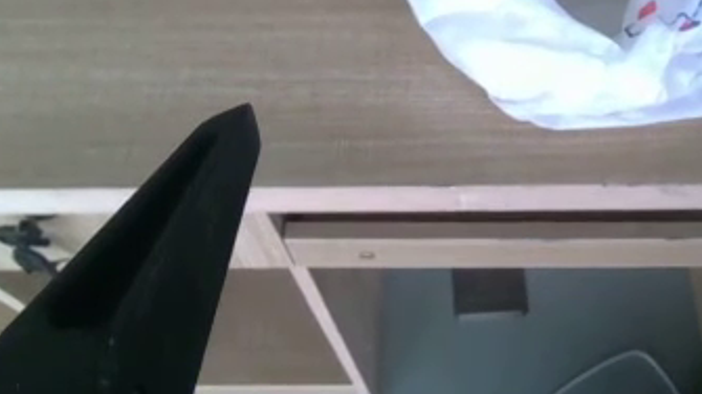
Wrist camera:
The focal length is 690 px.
1. How far into the scene is the shopping bag seen at (508, 47), counting from the camera? Answer None if you can't see it.
343 millimetres
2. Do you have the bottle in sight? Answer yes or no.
no
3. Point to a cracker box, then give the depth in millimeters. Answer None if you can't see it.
None
4. How much is the distance from the surface at (177, 84) to the surface at (550, 260)?
276 millimetres
